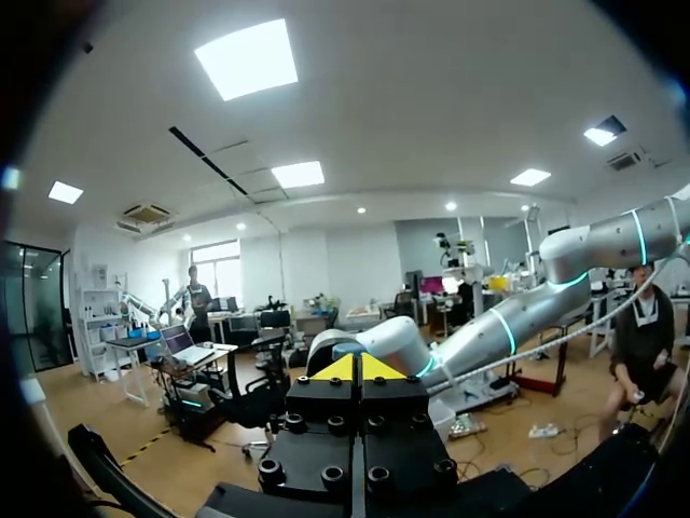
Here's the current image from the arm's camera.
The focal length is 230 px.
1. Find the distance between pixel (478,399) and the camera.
~5 feet
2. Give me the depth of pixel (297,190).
~10 feet
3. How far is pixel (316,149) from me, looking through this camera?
~7 feet
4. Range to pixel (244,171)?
~8 feet
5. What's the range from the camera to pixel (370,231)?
~17 feet
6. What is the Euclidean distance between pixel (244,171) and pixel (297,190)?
~3 feet
